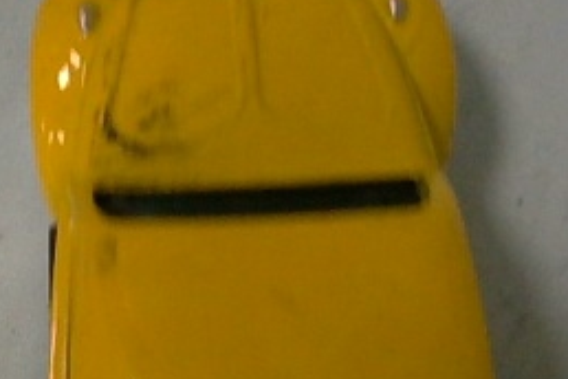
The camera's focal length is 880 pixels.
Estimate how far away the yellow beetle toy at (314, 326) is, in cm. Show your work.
Actual span: about 4.1 cm
Edge pixels: (51, 329), (484, 325)
Span in the image = sqrt((484 - 51)^2 + (329 - 325)^2) = 433 px
Distance = focal length * actual span / span in the image = 880 * 4.1 / 433 = 8.3 cm
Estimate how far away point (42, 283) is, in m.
0.106
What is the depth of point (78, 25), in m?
0.093
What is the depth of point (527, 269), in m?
0.111
